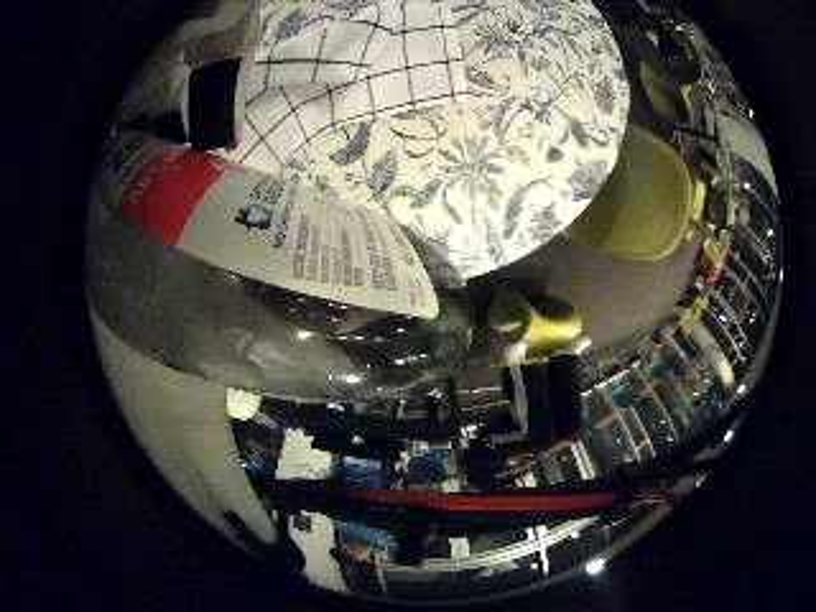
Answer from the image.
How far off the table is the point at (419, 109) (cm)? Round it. 0 cm.
